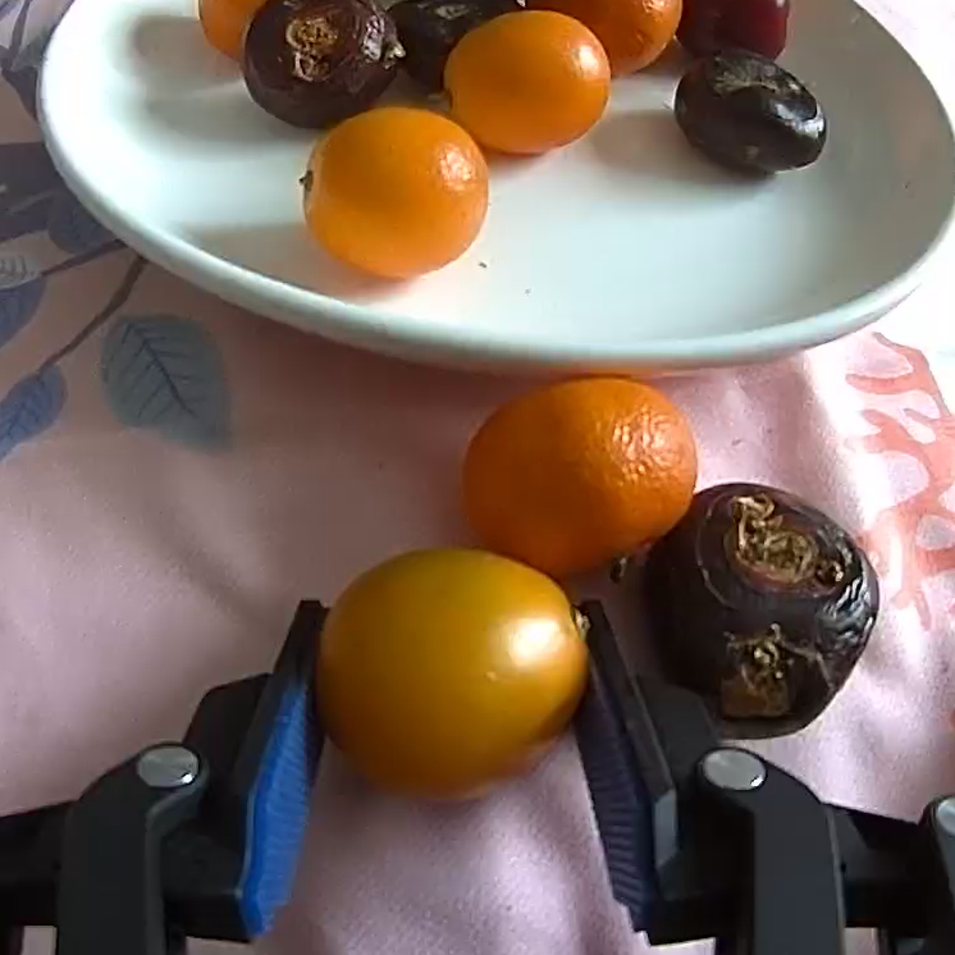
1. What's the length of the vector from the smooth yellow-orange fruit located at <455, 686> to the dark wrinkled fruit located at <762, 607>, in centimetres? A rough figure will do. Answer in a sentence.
Measured in 3D, the distance from the smooth yellow-orange fruit located at <455, 686> to the dark wrinkled fruit located at <762, 607> is 5 cm.
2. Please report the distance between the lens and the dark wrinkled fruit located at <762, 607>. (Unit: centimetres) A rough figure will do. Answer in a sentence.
Seen from the camera, the dark wrinkled fruit located at <762, 607> lies at a depth of 11 cm.
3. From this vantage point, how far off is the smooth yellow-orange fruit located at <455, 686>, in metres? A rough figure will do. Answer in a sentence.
From the viewpoint of this photo, the smooth yellow-orange fruit located at <455, 686> is 0.09 m away.
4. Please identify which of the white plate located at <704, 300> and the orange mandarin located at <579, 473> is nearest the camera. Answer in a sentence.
Checking the white plate located at <704, 300> against the orange mandarin located at <579, 473>, the one with less depth is the orange mandarin.
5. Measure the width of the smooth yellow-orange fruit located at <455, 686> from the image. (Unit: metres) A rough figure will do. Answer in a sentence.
To fit around the smooth yellow-orange fruit located at <455, 686>, the fingers should spread 0.04 m.
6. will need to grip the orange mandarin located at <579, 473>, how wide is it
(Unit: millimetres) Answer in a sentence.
The breadth of the orange mandarin located at <579, 473> is about 38 mm.
